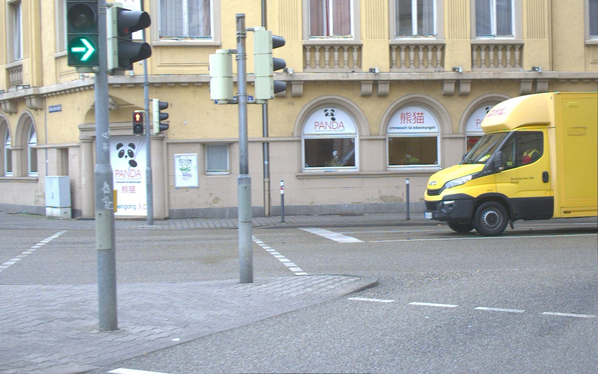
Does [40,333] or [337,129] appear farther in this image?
[337,129]

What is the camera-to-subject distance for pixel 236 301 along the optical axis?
37.1ft

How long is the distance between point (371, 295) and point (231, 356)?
3.92m

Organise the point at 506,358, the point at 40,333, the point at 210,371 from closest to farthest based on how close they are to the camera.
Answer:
the point at 210,371, the point at 506,358, the point at 40,333

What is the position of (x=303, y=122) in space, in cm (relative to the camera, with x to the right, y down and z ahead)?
(18, -162, 2855)

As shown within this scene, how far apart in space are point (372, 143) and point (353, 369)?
21113mm

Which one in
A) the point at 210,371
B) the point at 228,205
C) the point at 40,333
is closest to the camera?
the point at 210,371

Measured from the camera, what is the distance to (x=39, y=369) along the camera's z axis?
25.5 feet

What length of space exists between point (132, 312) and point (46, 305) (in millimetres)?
1121

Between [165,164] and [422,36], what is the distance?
25.3ft

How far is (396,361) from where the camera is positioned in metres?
8.25

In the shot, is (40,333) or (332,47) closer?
(40,333)

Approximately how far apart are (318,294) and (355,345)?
2.96 meters

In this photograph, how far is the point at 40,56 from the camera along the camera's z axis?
31414 mm

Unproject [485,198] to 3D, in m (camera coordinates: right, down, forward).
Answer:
(3.66, 0.29, 20.79)

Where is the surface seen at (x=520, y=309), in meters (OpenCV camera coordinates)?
(2.30, 1.29, 10.99)

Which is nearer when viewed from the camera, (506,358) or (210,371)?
(210,371)

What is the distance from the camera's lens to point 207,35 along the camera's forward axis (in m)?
28.7

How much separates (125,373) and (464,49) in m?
22.5

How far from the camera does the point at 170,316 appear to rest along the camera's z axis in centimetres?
1018

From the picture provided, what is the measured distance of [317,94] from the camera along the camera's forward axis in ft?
93.7

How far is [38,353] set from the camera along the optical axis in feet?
27.1

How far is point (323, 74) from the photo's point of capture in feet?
92.5
